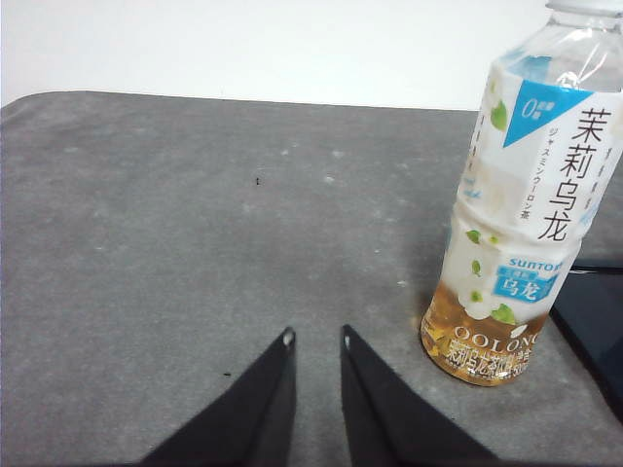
<question>From where the camera is, is the spot at (379, 412) the more distant one compared to the spot at (576, 126)?</question>
<answer>no</answer>
<question>Locate the jasmine bottle with one point.</question>
<answer>(521, 224)</answer>
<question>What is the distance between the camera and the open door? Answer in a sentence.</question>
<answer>I don't see any open door in this image.</answer>
